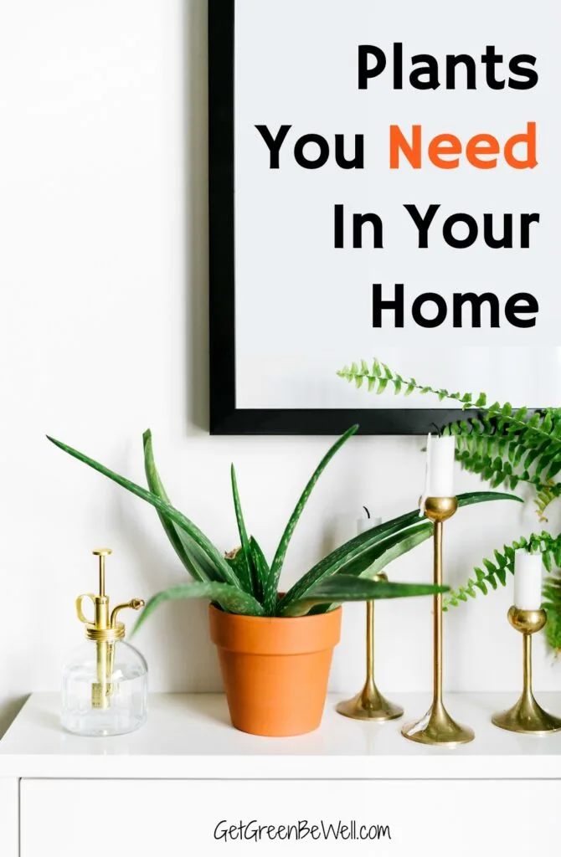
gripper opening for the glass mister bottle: 7.1 cm
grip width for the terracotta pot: 10.2 cm
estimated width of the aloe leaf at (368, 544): 2.3 cm
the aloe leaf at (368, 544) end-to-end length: 22.3 cm
